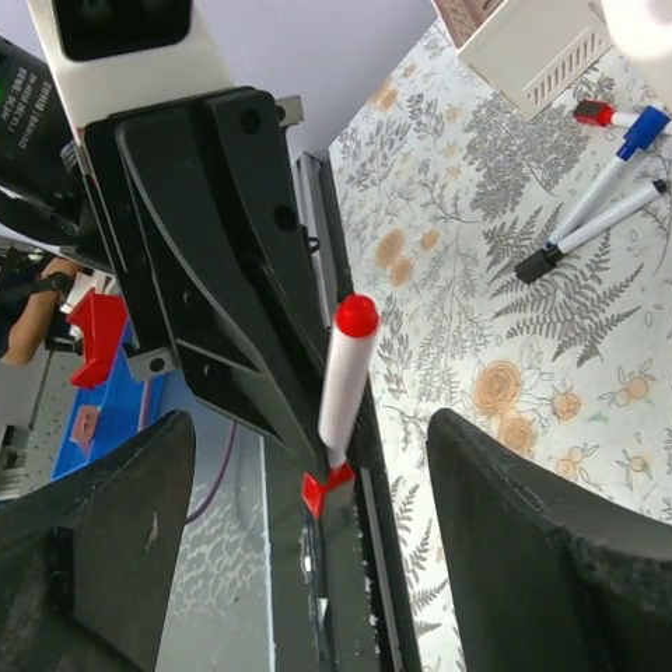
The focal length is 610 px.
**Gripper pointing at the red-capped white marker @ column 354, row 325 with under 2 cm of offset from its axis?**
no

